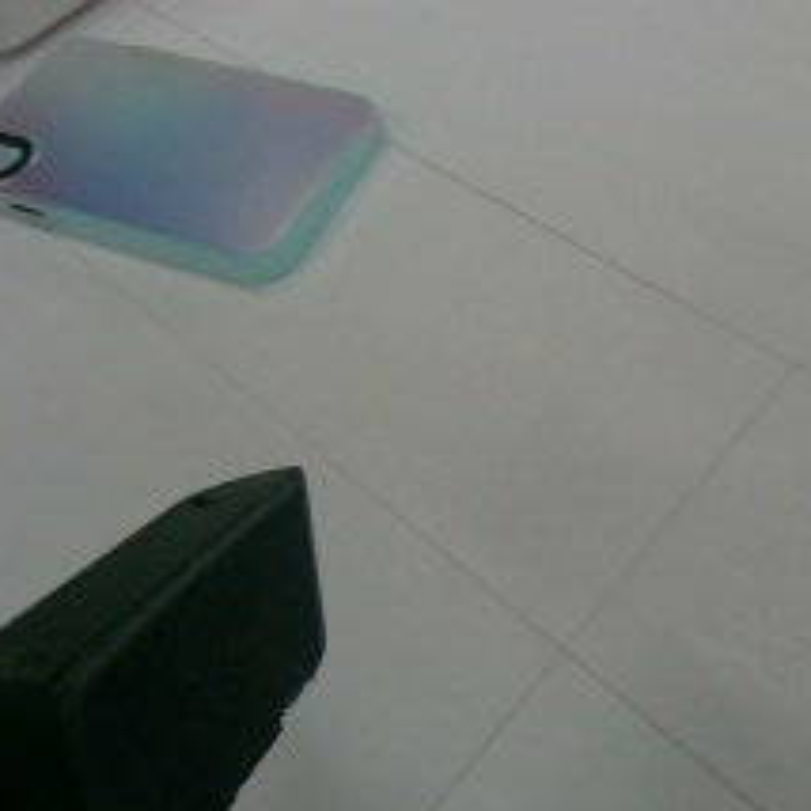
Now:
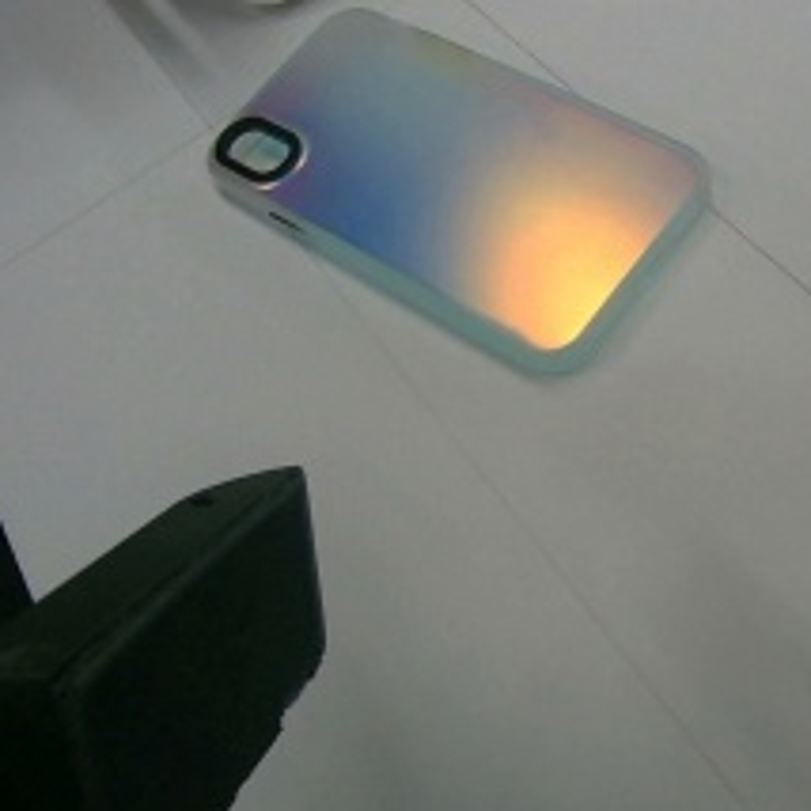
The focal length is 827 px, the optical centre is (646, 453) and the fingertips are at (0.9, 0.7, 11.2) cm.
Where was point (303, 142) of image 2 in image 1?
[34, 143]
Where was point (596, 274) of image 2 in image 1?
[290, 194]
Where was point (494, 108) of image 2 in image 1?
[197, 90]
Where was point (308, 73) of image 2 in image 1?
[36, 91]
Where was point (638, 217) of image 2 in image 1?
[321, 150]
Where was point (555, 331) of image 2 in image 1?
[258, 239]
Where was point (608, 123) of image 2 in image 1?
[292, 88]
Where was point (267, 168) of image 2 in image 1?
[4, 167]
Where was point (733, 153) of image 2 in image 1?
[402, 100]
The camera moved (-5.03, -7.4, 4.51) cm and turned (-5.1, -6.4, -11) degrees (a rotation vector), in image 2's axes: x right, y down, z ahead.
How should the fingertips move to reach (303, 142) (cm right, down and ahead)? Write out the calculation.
In image 1: (34, 143)
Lens distortion: small
Corrected for the turn = (34, 143) rotated by (5.1, 6.4, 11) degrees = (217, -20)
Parallax in y = -20 - 142 = -162 px
Pixels from centre = -20 - 453 = -473 px
Depth = (focal length · move down - pixels from centre · move ahead) / parallax = (827 · (-7.4) - (-473) · 4.51) / (-162) = (-6119.8 - (-2133.23)) / (-162) = -3986.57 / (-162) = 24.6 cm
Right of the camera = (x - centre x) · depth / focal length = (303 - 646) · 24.6 / 827 = -10.2 cm
Down from the camera = (y - centre y) · depth / focal length = (142 - 453) · 24.6 / 827 = -9.3 cm
Offset = (right, down, depth) - fingertips = (-10.2, -9.3, 24.6) - (0.9, 0.7, 11.2) = (-11.1, -10.0, 13.4) cm
Between the fingers? no
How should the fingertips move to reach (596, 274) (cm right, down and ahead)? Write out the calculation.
In image 1: (290, 194)
Lens distortion: small
Corrected for the turn = (290, 194) rotated by (5.1, 6.4, 11) degrees = (446, 67)
Parallax in y = 67 - 274 = -207 px
Pixels from centre = 67 - 453 = -386 px
Depth = (focal length · move down - pixels from centre · move ahead) / parallax = (827 · (-7.4) - (-386) · 4.51) / (-207) = (-6119.8 - (-1740.86)) / (-207) = -4378.94 / (-207) = 21.2 cm
Right of the camera = (x - centre x) · depth / focal length = (596 - 646) · 21.2 / 827 = -1.3 cm
Down from the camera = (y - centre y) · depth / focal length = (274 - 453) · 21.2 / 827 = -4.6 cm
Offset = (right, down, depth) - fingertips = (-1.3, -4.6, 21.2) - (0.9, 0.7, 11.2) = (-2.2, -5.3, 10.0) cm
Between the fingers? no
